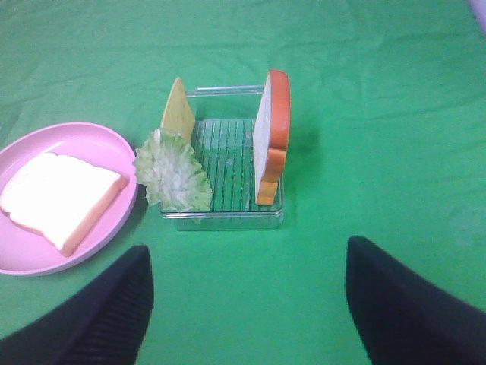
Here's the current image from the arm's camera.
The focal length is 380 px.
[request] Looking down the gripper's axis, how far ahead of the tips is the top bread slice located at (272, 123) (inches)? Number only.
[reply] 9.7
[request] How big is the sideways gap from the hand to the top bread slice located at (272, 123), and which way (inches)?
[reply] right 1.3
